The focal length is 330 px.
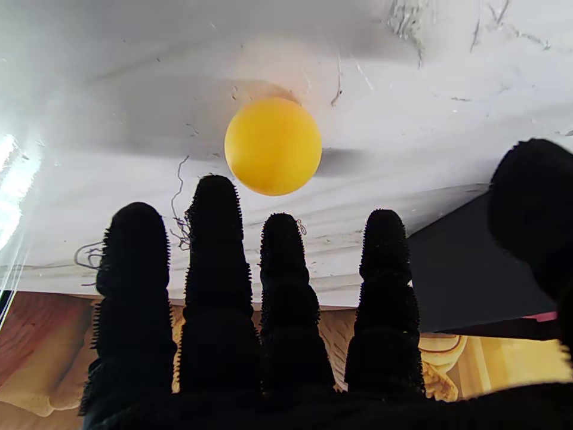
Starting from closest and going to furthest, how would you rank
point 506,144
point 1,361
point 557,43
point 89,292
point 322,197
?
point 557,43 → point 506,144 → point 322,197 → point 89,292 → point 1,361

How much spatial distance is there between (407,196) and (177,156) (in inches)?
5.58

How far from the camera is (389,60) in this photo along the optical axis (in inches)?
4.74

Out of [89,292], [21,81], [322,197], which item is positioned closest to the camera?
[21,81]

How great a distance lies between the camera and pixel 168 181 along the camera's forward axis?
200 mm

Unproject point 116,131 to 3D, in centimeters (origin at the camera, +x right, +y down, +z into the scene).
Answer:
(-8.3, -4.0, 15.9)

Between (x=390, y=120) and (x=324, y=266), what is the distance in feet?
0.72

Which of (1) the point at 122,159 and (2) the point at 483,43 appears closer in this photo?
(2) the point at 483,43

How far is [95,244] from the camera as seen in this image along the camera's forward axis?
0.976 ft

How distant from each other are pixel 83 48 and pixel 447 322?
9.43 inches

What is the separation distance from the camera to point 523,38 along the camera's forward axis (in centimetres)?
11.1

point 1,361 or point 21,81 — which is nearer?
point 21,81

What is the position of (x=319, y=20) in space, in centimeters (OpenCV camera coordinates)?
(1.1, -6.5, 10.8)

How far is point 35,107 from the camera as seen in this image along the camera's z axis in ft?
0.48

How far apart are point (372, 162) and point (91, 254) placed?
0.940 feet

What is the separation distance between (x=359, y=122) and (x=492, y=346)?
2.098ft

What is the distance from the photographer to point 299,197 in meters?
0.21

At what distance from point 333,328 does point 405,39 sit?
0.57 m

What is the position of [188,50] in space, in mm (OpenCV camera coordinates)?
(-36, -60, 119)

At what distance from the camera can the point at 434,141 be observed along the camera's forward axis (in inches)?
6.29

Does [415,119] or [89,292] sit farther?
[89,292]

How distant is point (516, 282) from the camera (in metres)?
0.17

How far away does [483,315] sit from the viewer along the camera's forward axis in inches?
7.33
